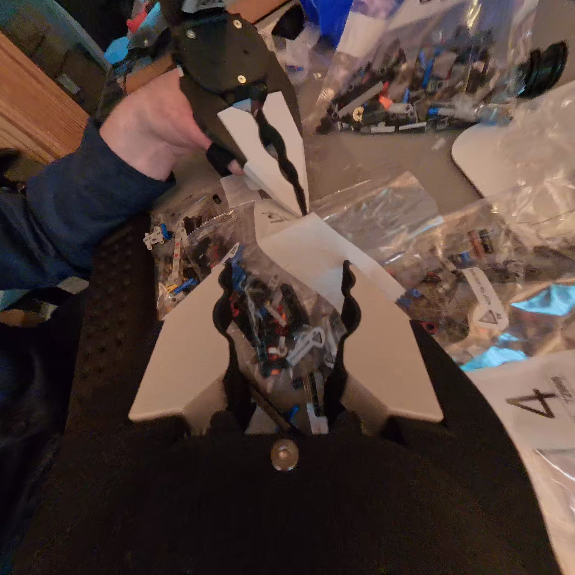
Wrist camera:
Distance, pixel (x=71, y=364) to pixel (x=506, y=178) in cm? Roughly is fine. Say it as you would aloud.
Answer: sixty centimetres
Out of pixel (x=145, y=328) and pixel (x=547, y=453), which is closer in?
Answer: pixel (x=547, y=453)
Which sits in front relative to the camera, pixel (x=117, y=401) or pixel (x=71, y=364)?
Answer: pixel (x=117, y=401)
